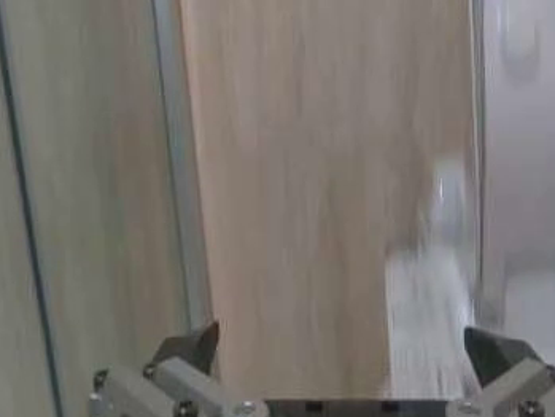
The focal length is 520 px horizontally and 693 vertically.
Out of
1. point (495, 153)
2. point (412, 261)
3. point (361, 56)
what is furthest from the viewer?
point (361, 56)

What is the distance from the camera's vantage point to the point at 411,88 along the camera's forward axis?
80.7 centimetres

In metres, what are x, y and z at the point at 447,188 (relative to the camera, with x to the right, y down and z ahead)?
(0.225, -0.020, 0.663)

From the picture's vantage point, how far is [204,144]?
34.95 inches

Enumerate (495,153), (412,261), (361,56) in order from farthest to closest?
(361,56), (412,261), (495,153)

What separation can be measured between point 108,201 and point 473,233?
0.474 metres

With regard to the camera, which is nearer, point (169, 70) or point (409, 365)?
point (409, 365)

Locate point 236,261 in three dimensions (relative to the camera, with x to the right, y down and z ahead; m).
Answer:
(-0.070, 0.068, 0.902)

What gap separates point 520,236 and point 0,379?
503 millimetres

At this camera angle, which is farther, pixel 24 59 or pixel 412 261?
pixel 412 261

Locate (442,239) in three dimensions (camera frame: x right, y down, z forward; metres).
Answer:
(0.203, 0.028, 0.617)

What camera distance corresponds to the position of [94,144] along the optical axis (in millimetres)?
685

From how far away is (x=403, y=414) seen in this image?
0.137 meters

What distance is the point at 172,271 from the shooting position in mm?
884

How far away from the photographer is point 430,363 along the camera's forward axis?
0.480m

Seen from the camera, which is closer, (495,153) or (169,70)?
(495,153)

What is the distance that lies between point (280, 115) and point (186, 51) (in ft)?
0.584

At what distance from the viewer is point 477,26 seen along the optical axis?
470mm

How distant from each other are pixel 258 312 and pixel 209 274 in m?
0.100

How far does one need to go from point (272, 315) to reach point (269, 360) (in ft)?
0.200

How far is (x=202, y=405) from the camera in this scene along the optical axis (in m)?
0.145

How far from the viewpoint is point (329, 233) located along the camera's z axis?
860 mm

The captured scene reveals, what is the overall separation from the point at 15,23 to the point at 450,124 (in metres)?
0.610
